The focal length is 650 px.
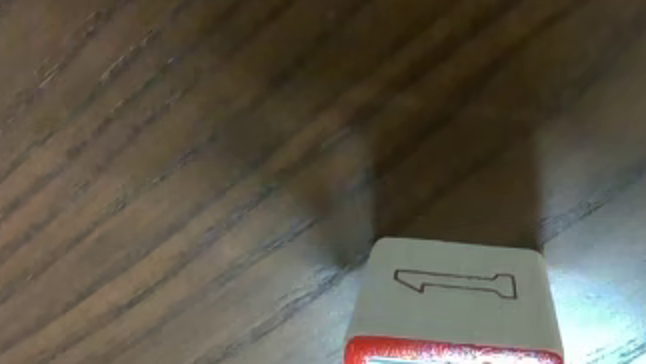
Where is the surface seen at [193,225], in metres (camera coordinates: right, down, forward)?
(-0.022, 0.008, 0.120)

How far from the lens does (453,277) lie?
0.321ft

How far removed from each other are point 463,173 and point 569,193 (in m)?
0.018

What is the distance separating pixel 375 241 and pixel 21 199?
0.063 metres

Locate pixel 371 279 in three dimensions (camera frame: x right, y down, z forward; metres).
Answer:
(0.008, 0.015, 0.099)

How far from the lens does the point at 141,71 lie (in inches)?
4.40

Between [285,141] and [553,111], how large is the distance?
4.4 cm

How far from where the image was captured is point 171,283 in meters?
0.125

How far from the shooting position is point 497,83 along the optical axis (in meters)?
0.100

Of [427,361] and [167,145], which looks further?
[167,145]

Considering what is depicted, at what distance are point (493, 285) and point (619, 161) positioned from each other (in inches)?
1.17

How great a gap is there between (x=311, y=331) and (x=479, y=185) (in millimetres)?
43

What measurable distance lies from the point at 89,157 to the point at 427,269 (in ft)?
0.200

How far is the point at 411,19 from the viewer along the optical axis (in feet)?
0.326

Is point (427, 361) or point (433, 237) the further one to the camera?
point (433, 237)

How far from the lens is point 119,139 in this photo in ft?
0.383

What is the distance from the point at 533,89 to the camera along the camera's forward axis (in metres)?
0.099

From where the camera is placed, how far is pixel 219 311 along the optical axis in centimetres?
12.5

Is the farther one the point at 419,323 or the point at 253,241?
the point at 253,241

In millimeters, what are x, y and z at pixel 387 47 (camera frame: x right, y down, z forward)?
(10, -21, 102)

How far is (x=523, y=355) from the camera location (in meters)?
0.082
